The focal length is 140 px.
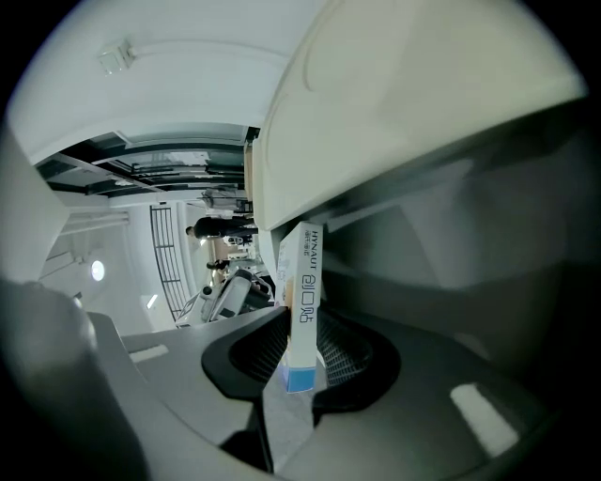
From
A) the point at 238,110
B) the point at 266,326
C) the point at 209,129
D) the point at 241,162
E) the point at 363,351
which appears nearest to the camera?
the point at 363,351

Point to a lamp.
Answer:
(98, 271)

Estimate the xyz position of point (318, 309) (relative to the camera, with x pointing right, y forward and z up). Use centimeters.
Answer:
(0.8, 10.2, -5.5)

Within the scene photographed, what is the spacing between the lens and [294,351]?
3.73 inches

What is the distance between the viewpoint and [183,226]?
2759mm

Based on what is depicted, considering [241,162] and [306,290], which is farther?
[241,162]

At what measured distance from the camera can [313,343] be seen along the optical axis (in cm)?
9.7

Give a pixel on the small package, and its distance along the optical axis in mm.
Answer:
[305,282], 106 mm

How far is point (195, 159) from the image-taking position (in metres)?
1.451

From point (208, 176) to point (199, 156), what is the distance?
650mm

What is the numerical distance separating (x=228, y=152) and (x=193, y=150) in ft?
1.298

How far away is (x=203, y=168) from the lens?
1.753 metres

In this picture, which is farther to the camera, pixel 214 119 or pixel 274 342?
pixel 214 119

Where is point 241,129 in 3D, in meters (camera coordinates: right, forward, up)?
(-0.608, 1.052, 0.980)

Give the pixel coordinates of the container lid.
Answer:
[404, 103]

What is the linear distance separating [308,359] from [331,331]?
38 millimetres

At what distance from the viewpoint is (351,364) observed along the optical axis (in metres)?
0.065

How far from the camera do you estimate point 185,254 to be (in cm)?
278.6

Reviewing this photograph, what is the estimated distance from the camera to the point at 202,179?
84.59 inches

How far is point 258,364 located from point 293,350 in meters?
0.032
